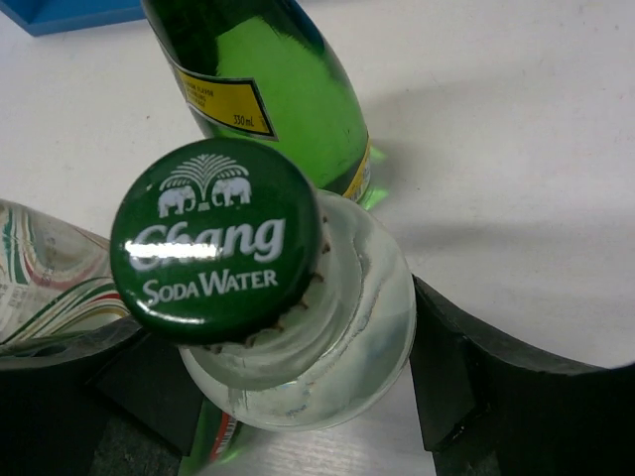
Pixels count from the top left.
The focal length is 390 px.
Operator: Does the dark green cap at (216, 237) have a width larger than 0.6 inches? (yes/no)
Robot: Yes.
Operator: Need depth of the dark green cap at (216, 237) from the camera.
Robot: 2.5 inches.
